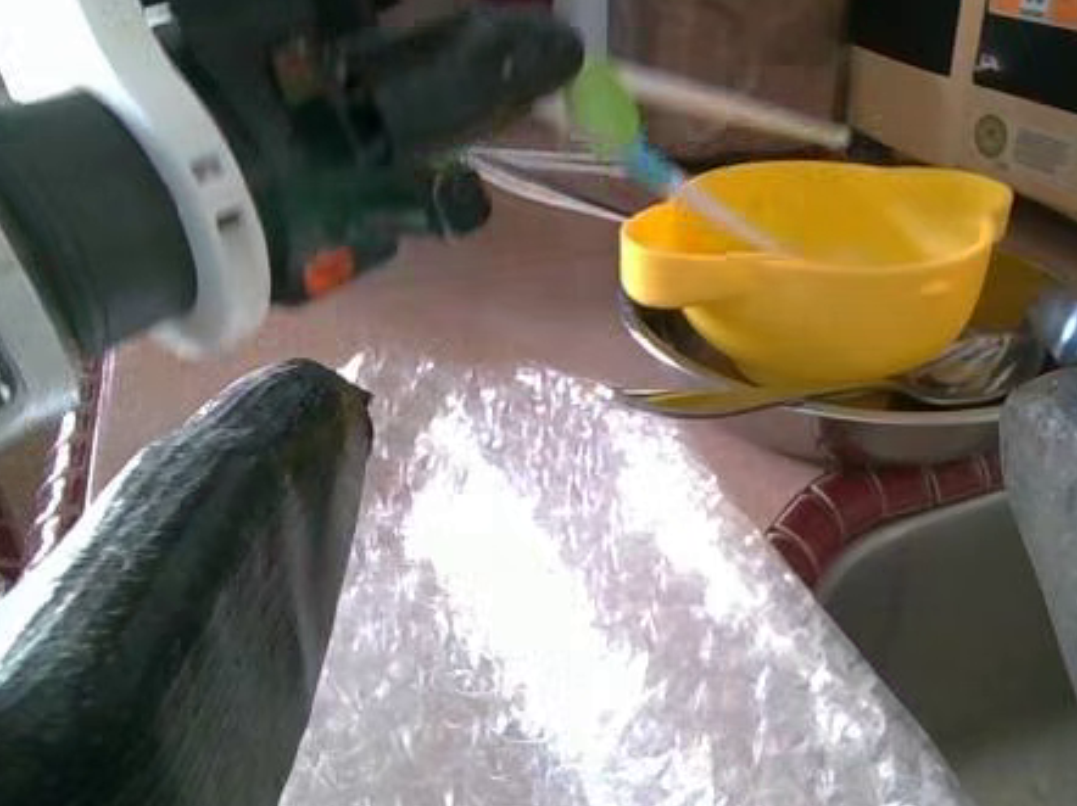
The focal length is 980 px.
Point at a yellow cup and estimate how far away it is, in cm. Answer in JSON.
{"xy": [878, 286], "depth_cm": 27.5}
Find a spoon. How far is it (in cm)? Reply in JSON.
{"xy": [980, 366], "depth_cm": 30.0}
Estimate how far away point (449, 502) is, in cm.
20.5
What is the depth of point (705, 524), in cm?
20.0
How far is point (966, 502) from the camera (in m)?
0.309
